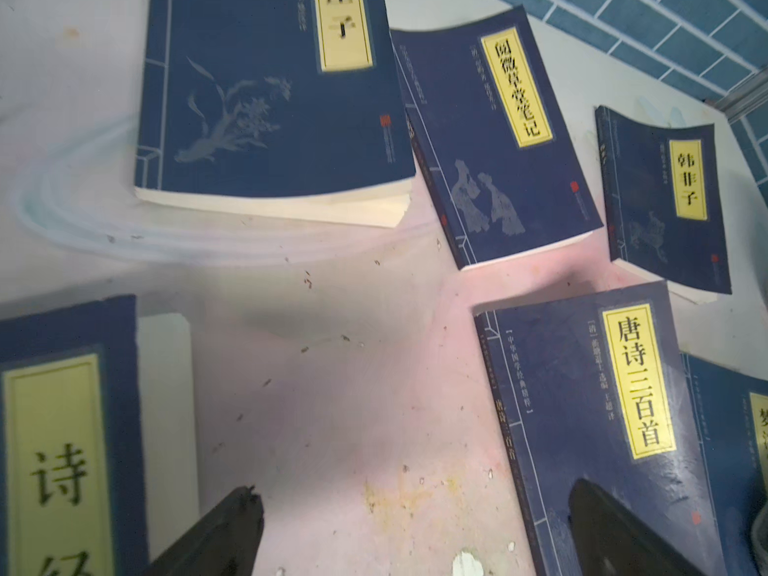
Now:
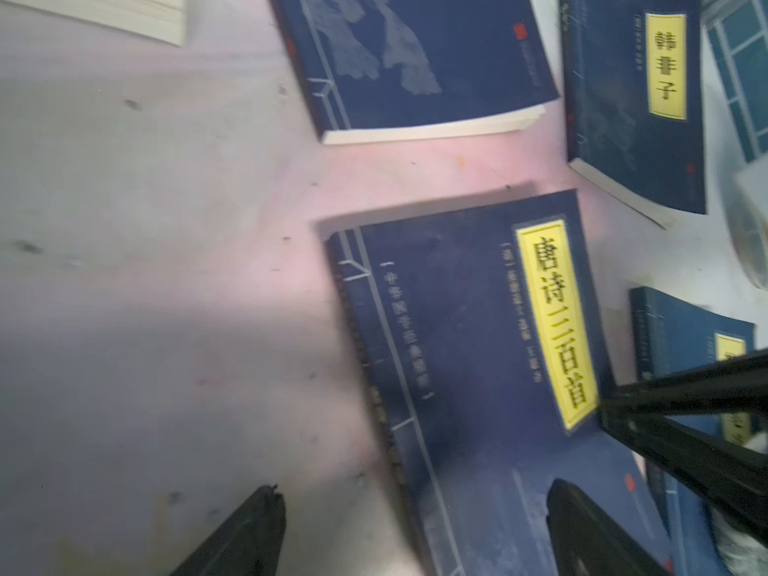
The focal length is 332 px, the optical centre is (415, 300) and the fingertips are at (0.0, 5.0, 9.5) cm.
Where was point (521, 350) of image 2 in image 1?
[600, 395]
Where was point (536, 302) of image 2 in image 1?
[616, 363]
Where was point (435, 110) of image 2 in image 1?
[522, 243]
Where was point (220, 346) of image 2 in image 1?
[419, 388]
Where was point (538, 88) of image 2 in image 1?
[588, 221]
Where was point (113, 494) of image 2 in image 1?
[381, 462]
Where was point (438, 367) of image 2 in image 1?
[535, 396]
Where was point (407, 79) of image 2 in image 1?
[505, 226]
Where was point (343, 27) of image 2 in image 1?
[469, 203]
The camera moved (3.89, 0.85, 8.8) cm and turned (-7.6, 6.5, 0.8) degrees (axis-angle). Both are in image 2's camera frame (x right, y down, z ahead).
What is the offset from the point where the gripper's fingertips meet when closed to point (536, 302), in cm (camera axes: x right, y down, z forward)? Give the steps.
Match in image 1: (616, 363)
Lens distortion: small, but non-square pixels can throw off triangulation
Estimated depth ≈ 15.2 cm
Right of the camera = (x − centre x) × depth ÷ focal length = (536 − 415) × 15.2 ÷ 332 = 5.5 cm
Down from the camera = (y − centre y) × depth ÷ focal length = (302 − 300) × 15.2 ÷ 332 = 0.1 cm
Offset = (right, down, depth) − fingertips = (5.5, 0.1, 15.2) − (0.0, 5.0, 9.5) = (5.5, -4.9, 5.7) cm
Would closing now pinch that exact spot? no
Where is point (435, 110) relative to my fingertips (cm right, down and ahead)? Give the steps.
Match in image 1: (522, 243)
Lens distortion: small
With the camera's turn undone = (522, 243) rotated by (7.6, -6.5, -0.8) degrees = (483, 197)
Parallax in y = 197 − 110 = 87 px
Pixels from centre = 197 − 300 = -103 px
Depth = (focal length × move down − pixels from centre × move ahead) ÷ parallax = (332 × 0.85 − (-103) × 8.8) ÷ 87 = (282.2 − (-906.4)) ÷ 87 = 1188.6 ÷ 87 = 13.7 cm
Right of the camera ≈ 0.8 cm
Down from the camera ≈ -7.4 cm
Offset = (right, down, depth) − fingertips = (0.8, -7.4, 13.7) − (0.0, 5.0, 9.5) = (0.8, -12.4, 4.2) cm
Would closing now pinch that exact spot? no
